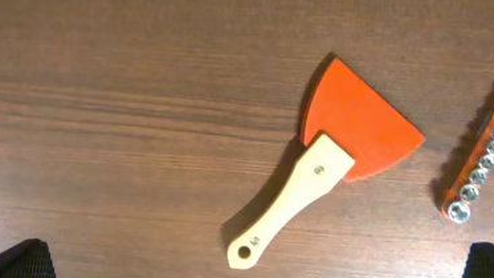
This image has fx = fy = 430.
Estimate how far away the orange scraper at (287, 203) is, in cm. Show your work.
Actual size: about 18.0 cm
Edge pixels: (232, 267), (381, 97)
Apparent size = sqrt((381 - 232)^2 + (267 - 97)^2) = 226 px
Depth = focal length * actual size / apparent size = 430 * 18.0 / 226 = 34.2 cm
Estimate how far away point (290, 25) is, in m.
0.356
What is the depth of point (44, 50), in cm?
36.5
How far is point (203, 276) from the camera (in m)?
0.356
